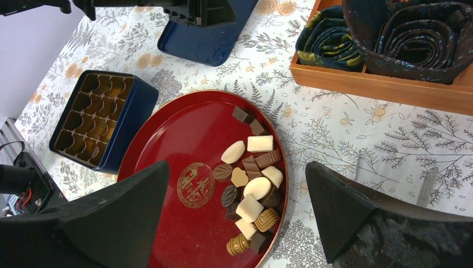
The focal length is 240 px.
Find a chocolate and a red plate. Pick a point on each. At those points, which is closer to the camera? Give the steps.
Chocolate: pixel (232, 192), depth ≈ 33.1 cm
Red plate: pixel (188, 133), depth ≈ 41.3 cm
Comparison: 33.1 < 41.3
Closer: chocolate
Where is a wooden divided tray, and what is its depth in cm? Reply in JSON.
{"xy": [449, 97], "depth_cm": 24.6}
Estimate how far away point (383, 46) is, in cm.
26.4
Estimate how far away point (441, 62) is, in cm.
24.6
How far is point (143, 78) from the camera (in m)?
0.514
